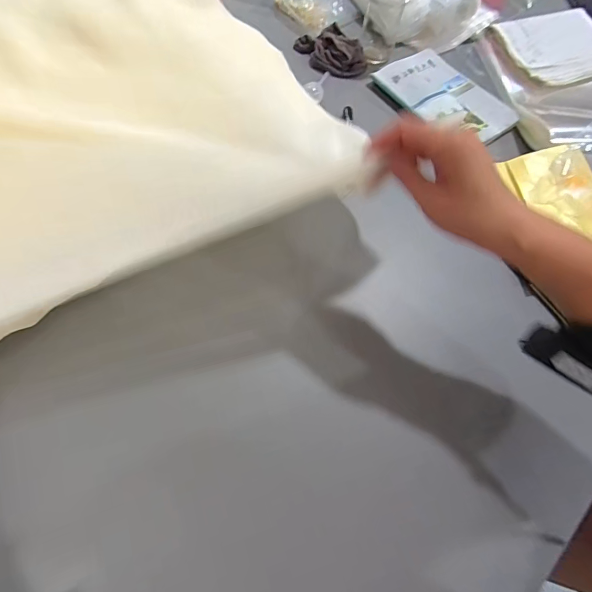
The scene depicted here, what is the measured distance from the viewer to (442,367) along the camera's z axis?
1.514ft

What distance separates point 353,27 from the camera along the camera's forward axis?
681 millimetres

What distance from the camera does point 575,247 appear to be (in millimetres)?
289

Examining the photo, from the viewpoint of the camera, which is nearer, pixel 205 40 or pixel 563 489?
pixel 563 489

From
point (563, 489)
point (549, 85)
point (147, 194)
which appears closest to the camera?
point (147, 194)

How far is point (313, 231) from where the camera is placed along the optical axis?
1.539 feet

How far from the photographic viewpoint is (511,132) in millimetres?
600

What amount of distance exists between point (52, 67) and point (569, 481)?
782mm

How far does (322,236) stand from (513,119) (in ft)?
1.227

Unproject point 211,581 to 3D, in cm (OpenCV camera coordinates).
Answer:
(-8.2, 27.6, 35.9)

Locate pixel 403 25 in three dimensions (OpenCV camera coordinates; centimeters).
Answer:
(17.8, -44.7, 63.2)

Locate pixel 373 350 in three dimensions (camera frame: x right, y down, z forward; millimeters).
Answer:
(88, 62, 431)

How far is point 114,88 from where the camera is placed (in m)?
0.458

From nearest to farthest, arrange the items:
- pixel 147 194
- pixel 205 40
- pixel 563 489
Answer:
pixel 147 194
pixel 563 489
pixel 205 40

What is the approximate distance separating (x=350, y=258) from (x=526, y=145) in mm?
353

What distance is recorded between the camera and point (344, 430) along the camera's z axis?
16.63 inches

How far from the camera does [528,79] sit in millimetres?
620

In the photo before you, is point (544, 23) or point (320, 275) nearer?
point (320, 275)

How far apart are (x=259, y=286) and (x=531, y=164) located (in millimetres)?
420

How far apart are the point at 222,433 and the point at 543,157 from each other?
0.553m

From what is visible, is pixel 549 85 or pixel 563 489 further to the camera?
pixel 549 85

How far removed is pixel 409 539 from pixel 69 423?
1.211 ft

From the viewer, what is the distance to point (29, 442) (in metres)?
0.374
